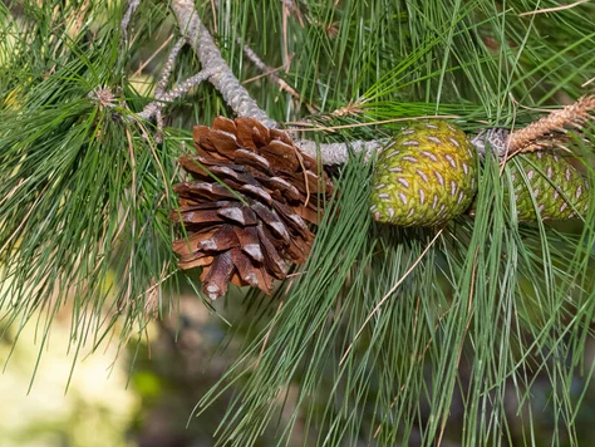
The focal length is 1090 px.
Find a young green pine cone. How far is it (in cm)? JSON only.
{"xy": [424, 176], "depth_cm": 51.2}
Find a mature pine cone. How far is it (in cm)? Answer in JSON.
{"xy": [246, 205], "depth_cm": 57.5}
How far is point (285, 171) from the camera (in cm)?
56.8
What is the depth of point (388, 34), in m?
0.656
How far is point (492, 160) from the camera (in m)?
0.537
